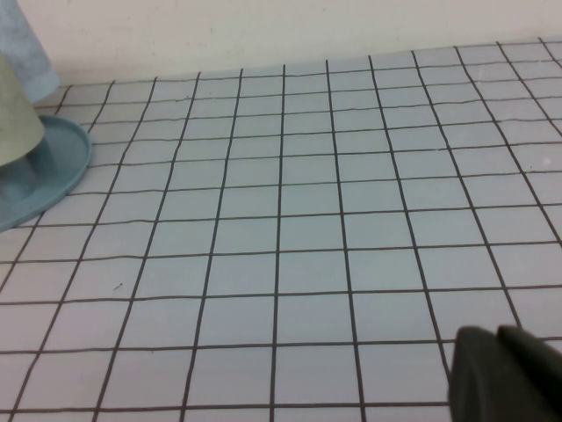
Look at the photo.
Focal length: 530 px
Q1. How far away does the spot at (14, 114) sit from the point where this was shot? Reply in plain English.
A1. The range from the camera to the spot at (14, 114) is 36.8 cm.

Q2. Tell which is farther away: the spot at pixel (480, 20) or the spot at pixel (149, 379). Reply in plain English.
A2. Between the spot at pixel (480, 20) and the spot at pixel (149, 379), the one lying at greater depth is the spot at pixel (480, 20).

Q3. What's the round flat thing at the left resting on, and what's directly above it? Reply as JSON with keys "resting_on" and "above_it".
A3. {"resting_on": "white surface with a grid of lines", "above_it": "pale green rounded object"}

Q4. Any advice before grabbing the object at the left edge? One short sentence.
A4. Move the camera left to see all of it before grasping, since the frame cuts it off.

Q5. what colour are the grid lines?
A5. Dark, nearly black

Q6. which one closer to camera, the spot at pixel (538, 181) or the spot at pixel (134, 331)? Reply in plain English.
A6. Weighing the spot at pixel (538, 181) against the spot at pixel (134, 331) for camera distance, the nearer is the spot at pixel (134, 331).

